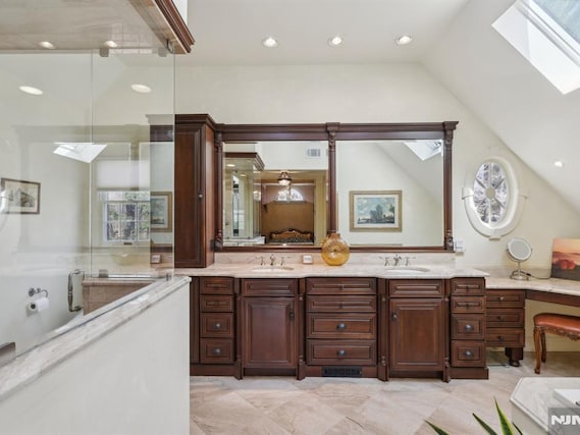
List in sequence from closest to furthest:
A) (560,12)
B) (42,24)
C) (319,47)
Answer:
(42,24), (560,12), (319,47)

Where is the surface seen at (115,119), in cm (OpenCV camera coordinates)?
(-148, -83, 264)

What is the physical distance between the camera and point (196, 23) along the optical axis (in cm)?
267

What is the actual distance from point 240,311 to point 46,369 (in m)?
2.04

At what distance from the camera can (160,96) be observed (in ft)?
7.02

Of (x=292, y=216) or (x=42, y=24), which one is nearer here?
(x=42, y=24)

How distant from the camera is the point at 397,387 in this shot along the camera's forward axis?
2574 mm

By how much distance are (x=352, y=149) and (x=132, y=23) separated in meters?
2.24

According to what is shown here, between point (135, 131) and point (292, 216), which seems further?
point (292, 216)

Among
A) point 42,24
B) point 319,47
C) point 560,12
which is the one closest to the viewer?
point 42,24

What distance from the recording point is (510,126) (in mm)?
3033

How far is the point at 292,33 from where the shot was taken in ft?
9.15

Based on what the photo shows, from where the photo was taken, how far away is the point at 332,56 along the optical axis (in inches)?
125

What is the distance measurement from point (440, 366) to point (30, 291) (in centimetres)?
316

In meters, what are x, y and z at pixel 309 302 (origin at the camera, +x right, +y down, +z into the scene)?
(0.17, 0.73, 2.70)

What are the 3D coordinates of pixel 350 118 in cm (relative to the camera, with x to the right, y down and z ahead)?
(64, -105, 334)

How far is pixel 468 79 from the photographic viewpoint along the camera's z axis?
2.99 m

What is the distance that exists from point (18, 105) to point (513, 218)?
4.40 metres

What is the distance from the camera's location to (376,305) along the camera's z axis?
8.85 feet

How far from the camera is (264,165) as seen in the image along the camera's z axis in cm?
333

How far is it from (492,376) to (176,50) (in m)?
3.50

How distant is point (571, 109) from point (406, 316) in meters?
2.06

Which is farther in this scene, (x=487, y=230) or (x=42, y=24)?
(x=487, y=230)
